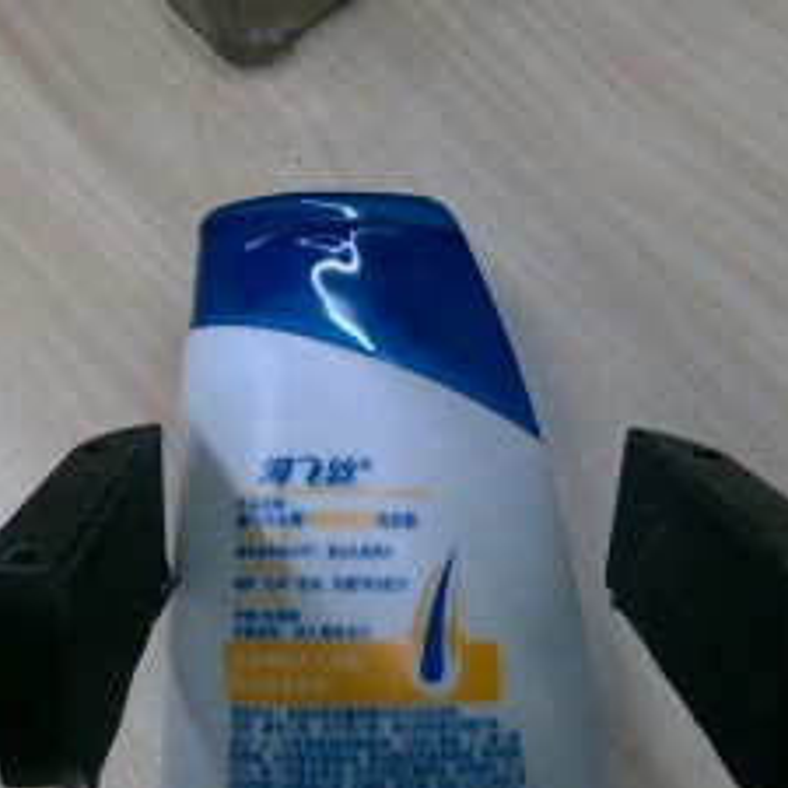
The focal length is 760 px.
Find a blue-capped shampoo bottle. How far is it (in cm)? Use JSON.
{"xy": [379, 705], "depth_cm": 9.2}
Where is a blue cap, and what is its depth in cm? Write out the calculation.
Location: (344, 271)
Opposite edges: (206, 230), (503, 324)
Size in pixels = sqrt((503 - 206)^2 + (324 - 230)^2) = 312 px
True size: about 4.6 cm
Distance = focal length * true size / size in pixels = 760 * 4.6 / 312 = 11.2 cm
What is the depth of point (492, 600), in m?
0.097
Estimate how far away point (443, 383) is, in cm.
10.4
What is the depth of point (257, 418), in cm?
10.2
